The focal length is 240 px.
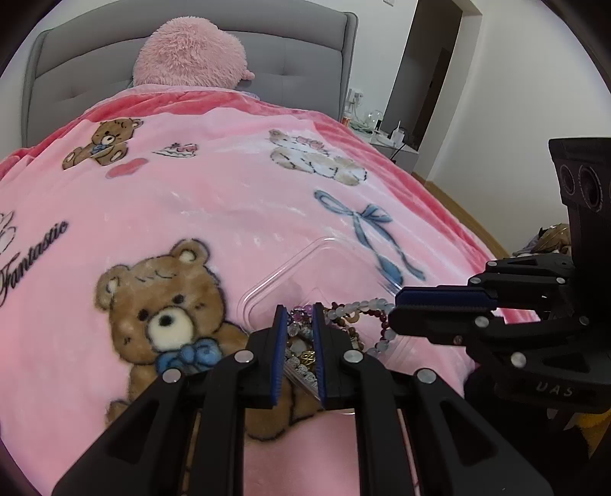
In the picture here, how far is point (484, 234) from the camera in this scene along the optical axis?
1601mm

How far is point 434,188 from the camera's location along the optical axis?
196.9 centimetres

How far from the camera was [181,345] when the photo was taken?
161 millimetres

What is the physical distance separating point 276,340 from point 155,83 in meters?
0.809

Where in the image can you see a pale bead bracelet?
(367, 304)

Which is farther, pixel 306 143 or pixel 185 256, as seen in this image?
pixel 306 143

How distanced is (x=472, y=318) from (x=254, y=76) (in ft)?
3.229

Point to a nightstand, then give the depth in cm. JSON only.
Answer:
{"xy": [407, 158], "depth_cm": 112.3}

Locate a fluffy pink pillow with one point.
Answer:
[191, 53]

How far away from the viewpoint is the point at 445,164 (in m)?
1.808

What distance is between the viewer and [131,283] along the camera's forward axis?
186mm

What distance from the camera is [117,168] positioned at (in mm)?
300

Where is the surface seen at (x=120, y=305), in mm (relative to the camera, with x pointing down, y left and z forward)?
(46, 169, 166)

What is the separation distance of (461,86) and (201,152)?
2.255m

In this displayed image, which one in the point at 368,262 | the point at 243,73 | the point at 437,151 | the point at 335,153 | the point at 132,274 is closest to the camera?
the point at 132,274

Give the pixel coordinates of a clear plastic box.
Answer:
[267, 284]

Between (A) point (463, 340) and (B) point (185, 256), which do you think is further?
(B) point (185, 256)

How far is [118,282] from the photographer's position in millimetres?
181

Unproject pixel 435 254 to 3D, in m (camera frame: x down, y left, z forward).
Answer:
(-0.004, -0.210, 0.329)

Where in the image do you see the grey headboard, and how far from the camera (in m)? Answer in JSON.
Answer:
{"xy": [298, 76], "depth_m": 0.778}

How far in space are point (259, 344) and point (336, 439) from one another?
11.9 centimetres

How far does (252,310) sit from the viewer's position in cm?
20.3
